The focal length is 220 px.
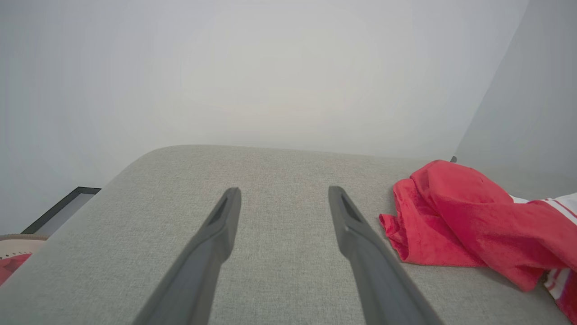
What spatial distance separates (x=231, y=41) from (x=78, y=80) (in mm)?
460

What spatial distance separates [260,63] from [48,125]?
72.7cm

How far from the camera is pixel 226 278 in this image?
225 millimetres

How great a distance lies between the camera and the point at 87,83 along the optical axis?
1.981ft

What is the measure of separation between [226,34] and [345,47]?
30.4cm

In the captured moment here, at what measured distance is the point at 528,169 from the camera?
44.1 centimetres

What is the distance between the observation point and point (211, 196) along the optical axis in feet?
1.076

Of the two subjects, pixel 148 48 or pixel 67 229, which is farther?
pixel 148 48

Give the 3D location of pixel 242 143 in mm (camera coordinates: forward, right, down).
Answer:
(708, -149, -39)

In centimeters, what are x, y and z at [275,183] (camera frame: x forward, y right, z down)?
(35.7, -2.1, 4.5)

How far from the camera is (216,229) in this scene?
7.6 cm

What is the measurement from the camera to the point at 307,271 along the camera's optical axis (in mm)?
231

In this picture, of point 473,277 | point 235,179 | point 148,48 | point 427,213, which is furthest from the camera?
point 148,48

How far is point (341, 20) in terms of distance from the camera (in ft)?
1.736

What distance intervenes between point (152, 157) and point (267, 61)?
364 millimetres

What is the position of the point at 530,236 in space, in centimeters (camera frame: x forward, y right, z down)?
(20.0, 23.6, 8.0)

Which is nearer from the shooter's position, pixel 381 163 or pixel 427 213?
pixel 427 213

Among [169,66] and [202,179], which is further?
[169,66]

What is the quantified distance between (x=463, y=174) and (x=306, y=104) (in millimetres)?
433

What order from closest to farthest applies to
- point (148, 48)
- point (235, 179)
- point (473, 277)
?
1. point (473, 277)
2. point (235, 179)
3. point (148, 48)

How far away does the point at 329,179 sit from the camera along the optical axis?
1.200 feet

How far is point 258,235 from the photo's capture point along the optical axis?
0.267m

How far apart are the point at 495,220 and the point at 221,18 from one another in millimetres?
628
